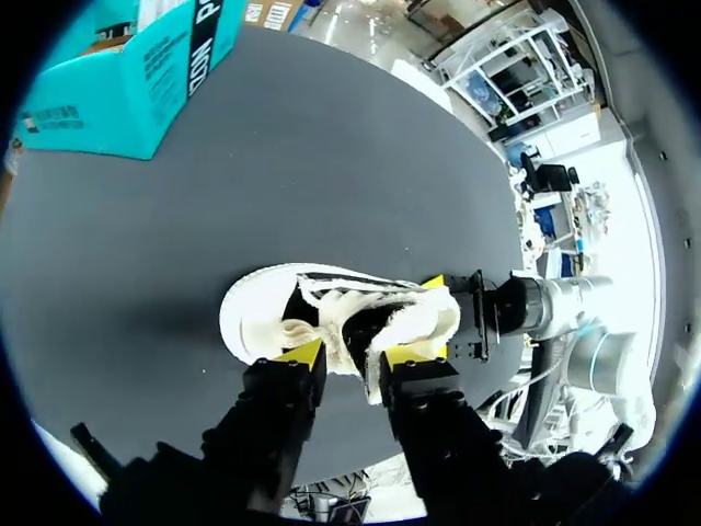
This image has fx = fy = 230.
**Question:** How far into the scene is the spot at pixel <427, 75>, counting from the camera?
**Answer:** 2.091 metres.

**Question:** Check whether the distance from the camera to the spot at pixel <291, 160> is below 0.6 metres.
**Answer:** Yes.

**Question:** If I'm looking through this camera, how far away is the spot at pixel <375, 260>?
**Answer:** 0.273 metres.

**Question:** How much distance lies between the spot at pixel <359, 412> and the spot at pixel <286, 195>, point to point?
**Answer:** 0.261 metres.

